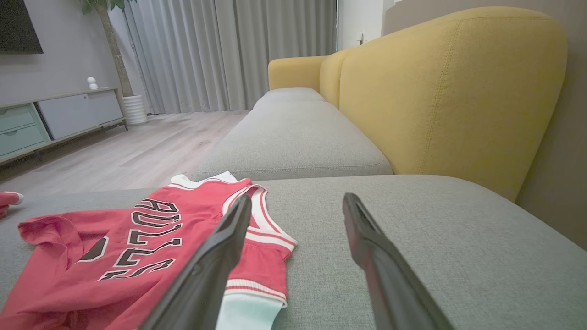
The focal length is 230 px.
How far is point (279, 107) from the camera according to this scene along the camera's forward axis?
126.8 centimetres

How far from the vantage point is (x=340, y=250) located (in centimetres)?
25.0

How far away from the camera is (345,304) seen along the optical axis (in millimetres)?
195

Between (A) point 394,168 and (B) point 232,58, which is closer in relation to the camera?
(A) point 394,168

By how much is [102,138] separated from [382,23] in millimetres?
2976

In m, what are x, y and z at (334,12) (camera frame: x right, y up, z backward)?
(0.559, 2.390, -3.094)

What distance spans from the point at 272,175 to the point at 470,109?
1.533 feet

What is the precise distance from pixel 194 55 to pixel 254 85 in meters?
0.969

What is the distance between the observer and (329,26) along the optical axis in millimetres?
3172

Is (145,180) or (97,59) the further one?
(97,59)

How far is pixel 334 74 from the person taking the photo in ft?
5.479

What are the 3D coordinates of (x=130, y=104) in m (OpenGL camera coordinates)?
(-2.087, 1.014, -2.848)

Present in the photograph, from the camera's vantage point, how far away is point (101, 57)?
2.739 meters

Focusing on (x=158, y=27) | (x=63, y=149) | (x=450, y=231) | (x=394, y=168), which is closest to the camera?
(x=450, y=231)

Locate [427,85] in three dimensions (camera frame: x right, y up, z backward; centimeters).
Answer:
(30.1, 22.1, -50.4)

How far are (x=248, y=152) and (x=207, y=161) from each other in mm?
117

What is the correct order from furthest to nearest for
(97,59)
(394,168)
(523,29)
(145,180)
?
(97,59), (145,180), (394,168), (523,29)

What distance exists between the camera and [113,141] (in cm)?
229.6

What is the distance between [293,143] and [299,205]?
370 millimetres

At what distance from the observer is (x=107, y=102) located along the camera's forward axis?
2.421 metres

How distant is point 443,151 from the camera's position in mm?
525

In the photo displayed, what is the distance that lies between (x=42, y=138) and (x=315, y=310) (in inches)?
103.32

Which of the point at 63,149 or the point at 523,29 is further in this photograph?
the point at 63,149
